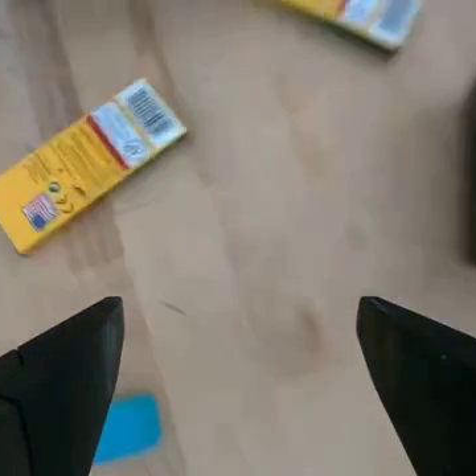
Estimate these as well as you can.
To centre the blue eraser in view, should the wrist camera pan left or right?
left
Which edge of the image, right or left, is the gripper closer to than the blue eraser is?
right
